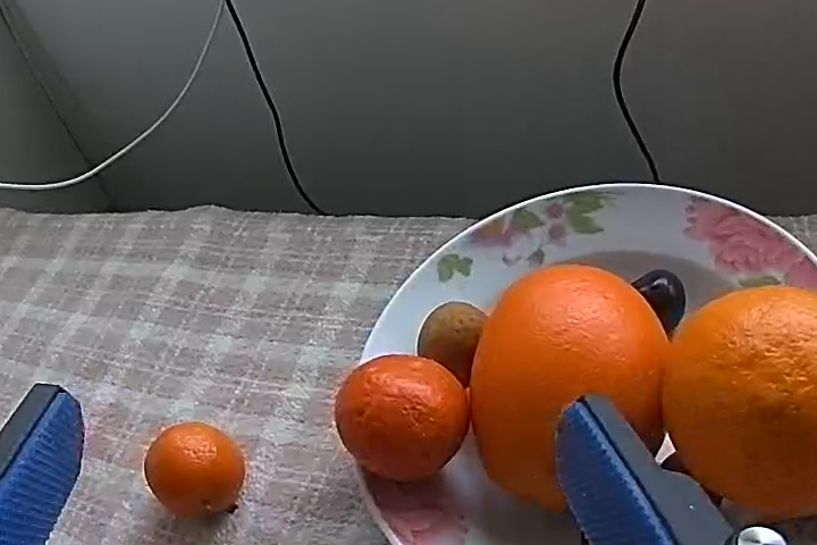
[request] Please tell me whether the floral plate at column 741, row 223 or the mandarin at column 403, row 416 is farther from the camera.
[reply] floral plate
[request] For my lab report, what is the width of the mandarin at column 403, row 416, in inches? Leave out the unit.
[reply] 1.6
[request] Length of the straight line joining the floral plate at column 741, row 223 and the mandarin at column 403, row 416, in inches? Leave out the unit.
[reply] 6.0
